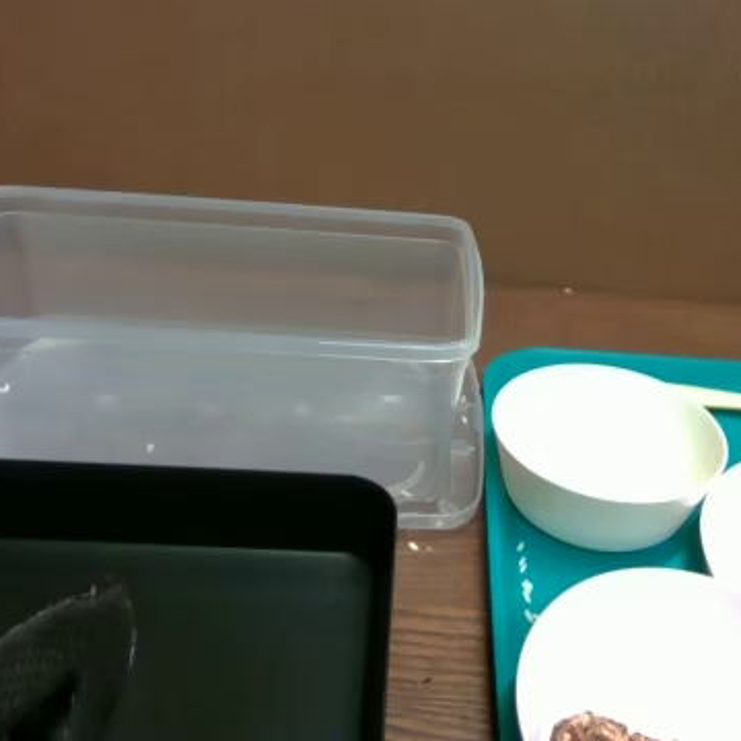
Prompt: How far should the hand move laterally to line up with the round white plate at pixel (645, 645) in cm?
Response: 7.5 centimeters right.

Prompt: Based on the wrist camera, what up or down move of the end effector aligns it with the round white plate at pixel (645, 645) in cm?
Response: 13.5 centimeters down.

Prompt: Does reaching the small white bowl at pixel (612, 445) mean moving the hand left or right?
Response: Right.

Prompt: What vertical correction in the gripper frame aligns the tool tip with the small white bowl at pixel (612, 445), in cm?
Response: 14.0 centimeters down.

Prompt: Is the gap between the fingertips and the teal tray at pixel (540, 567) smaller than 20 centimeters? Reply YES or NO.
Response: NO.

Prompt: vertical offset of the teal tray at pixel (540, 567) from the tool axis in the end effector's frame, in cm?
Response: 15.3 centimeters down.

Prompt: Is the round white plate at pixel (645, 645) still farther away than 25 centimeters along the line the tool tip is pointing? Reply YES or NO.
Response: NO.

